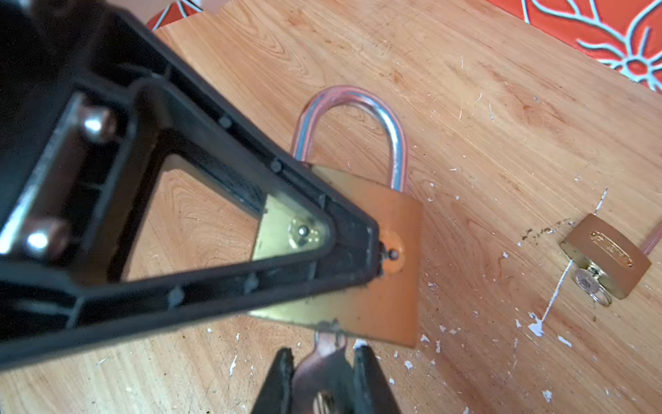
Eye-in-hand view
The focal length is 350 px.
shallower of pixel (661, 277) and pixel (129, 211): pixel (129, 211)
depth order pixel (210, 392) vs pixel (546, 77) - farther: pixel (546, 77)
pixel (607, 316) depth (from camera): 12 inches
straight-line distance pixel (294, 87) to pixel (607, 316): 15 inches
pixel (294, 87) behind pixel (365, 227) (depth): 13 inches
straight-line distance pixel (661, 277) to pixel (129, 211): 16 inches
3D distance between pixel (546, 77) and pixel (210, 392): 20 inches
